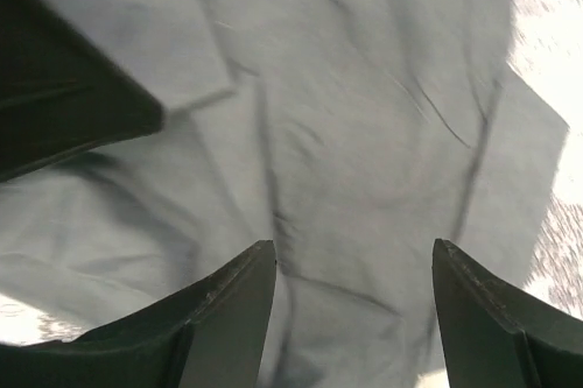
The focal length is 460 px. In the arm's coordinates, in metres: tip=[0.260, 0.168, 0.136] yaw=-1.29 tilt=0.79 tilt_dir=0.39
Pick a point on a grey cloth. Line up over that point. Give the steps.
Grey cloth: at (318, 48)
Spot straight below the gripper: (378, 206)
Error right in the picture ≈ -0.034 m
Error up in the picture ≈ 0.091 m
Picture right, in the arm's axes = (cos(yaw), sin(yaw)) = (cos(-1.29), sin(-1.29)) = (0.277, -0.961)
Picture up, in the arm's axes = (-sin(yaw), cos(yaw)) = (0.961, 0.277)
Move = error right × picture right + error up × picture up = -0.034 × (0.277, -0.961) + 0.091 × (0.961, 0.277) = (0.078, 0.058) m
New position = tip + move = (0.260, 0.168) + (0.078, 0.058) = (0.338, 0.226) m
Distance to move = √(0.078² + 0.058²) = 0.097 m
Already lined up (within 0.02 m)? 0.097 ≥ 0.02, so no
